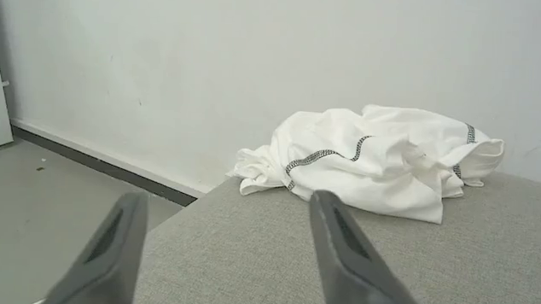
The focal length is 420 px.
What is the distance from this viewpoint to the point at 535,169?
676 millimetres

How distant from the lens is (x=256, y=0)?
2.689ft

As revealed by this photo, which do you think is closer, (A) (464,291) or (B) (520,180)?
(A) (464,291)

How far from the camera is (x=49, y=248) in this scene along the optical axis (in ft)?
3.062

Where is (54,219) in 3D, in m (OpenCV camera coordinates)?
(-0.551, 0.175, 1.038)

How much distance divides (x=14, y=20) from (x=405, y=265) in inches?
54.32

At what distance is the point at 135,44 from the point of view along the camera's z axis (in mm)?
1029

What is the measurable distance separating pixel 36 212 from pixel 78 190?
5.47 inches

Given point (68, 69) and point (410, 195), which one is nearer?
point (410, 195)

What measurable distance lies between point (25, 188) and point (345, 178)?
1081mm

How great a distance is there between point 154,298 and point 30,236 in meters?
0.785

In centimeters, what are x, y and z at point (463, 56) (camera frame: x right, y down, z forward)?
(30.2, -14.9, 67.4)

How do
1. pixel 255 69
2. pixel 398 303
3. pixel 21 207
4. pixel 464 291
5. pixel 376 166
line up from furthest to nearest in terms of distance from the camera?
1. pixel 21 207
2. pixel 255 69
3. pixel 376 166
4. pixel 464 291
5. pixel 398 303

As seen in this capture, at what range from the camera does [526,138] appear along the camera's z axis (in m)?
0.669

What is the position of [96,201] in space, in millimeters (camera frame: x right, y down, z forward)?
(-479, 137, 1131)

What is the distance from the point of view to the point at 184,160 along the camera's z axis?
1083 mm

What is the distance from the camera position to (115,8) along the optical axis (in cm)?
101.8

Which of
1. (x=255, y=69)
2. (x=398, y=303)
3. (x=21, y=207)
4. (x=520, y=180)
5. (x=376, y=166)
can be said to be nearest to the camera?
(x=398, y=303)

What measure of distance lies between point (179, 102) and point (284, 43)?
0.332 m

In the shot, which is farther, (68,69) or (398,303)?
(68,69)

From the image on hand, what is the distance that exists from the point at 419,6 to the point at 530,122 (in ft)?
0.806

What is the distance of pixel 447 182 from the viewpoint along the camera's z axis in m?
0.452

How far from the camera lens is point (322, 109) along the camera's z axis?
827 mm
